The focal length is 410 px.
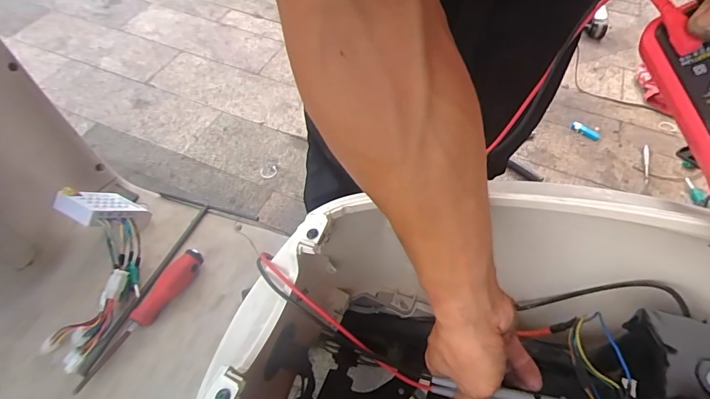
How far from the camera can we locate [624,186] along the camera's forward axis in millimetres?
1126

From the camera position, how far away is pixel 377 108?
219 millimetres

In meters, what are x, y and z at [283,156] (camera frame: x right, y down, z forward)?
(-0.196, -0.117, 1.140)

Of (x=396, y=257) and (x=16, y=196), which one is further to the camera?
(x=16, y=196)

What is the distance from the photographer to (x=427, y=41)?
215 millimetres

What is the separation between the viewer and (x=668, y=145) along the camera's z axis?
3.948ft

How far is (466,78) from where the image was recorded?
0.789 feet

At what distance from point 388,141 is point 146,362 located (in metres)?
0.46

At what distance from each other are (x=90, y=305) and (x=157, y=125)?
72.9cm

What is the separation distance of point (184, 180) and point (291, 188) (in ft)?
0.90

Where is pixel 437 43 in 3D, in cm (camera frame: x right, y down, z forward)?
(4.3, -8.3, 22.0)

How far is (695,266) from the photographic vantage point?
1.104ft

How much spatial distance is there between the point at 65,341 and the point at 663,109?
5.261 ft

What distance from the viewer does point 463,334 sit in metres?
0.30

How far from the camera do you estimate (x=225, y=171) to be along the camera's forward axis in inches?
43.03

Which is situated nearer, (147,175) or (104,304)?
(104,304)

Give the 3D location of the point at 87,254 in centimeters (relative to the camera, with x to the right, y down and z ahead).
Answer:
(-38.6, 7.9, 59.8)

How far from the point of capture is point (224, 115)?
1.22 meters

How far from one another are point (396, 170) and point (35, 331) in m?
0.56

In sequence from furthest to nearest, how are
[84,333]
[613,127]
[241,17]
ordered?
1. [241,17]
2. [613,127]
3. [84,333]

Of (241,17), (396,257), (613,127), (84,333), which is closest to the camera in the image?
(396,257)

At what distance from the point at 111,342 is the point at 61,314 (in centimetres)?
9.6

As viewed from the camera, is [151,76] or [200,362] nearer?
[200,362]
